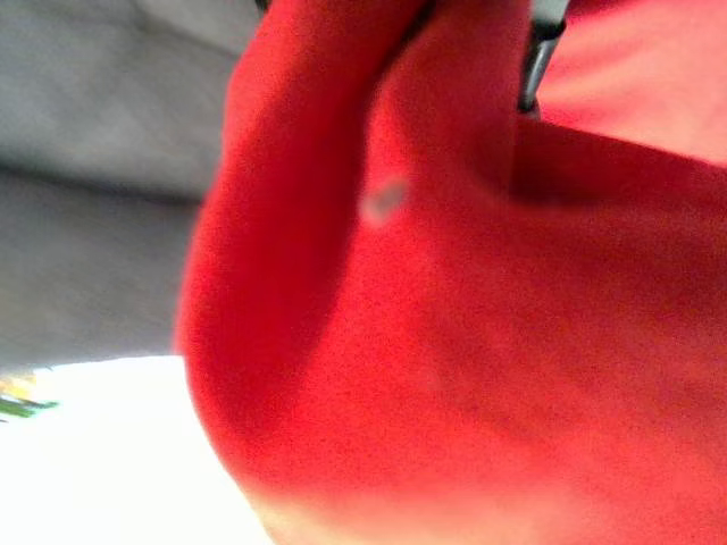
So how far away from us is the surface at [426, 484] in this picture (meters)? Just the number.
0.074
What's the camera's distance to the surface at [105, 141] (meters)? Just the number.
0.486
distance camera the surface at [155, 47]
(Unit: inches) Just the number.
19.4
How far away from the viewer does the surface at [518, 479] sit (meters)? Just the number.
0.071
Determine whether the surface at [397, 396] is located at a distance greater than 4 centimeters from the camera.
yes
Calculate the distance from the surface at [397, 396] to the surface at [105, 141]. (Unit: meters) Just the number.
0.529
